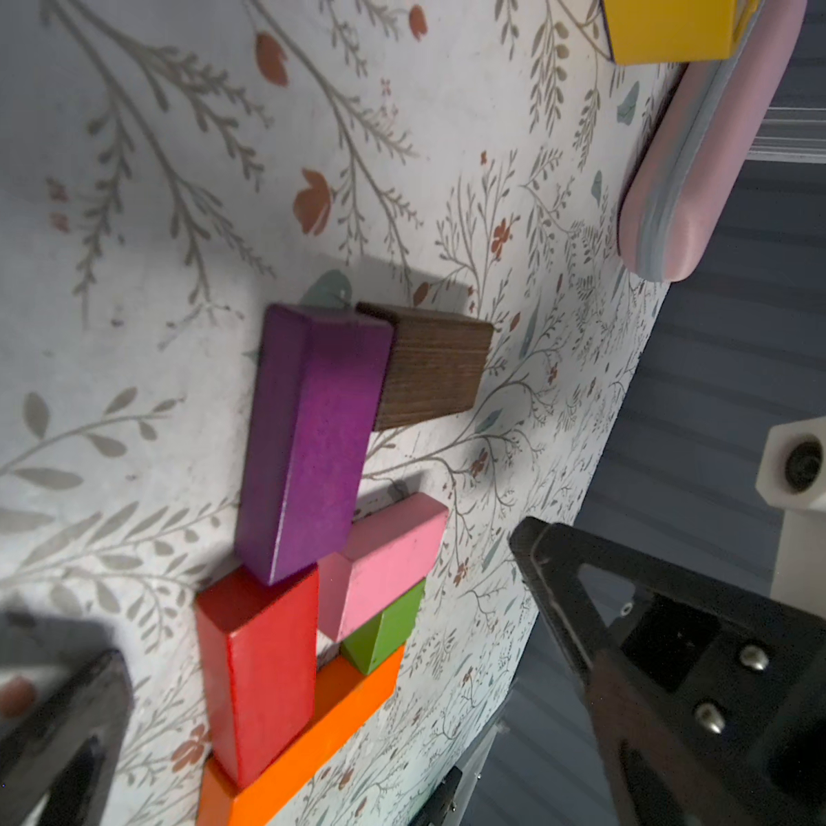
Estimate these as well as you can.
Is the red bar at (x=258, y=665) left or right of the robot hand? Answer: Compared with the jaws, the red bar at (x=258, y=665) is off to the left.
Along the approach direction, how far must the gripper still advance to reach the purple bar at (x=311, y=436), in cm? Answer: For the fingertips to be even with the purple bar at (x=311, y=436), the arm must advance 2.4 cm.
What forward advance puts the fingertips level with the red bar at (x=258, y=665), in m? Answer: For the fingertips to be even with the red bar at (x=258, y=665), the arm must advance 0.013 m.
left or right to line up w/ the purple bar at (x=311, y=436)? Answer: With respect to the fingers, the purple bar at (x=311, y=436) is located on the left.
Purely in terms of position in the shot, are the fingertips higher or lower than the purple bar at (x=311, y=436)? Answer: The fingertips are lower in the shot.
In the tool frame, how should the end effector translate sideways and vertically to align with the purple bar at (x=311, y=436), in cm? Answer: To line the gripper up with the purple bar at (x=311, y=436) in its own frame, it should move 1.1 cm left and 3.9 cm up.
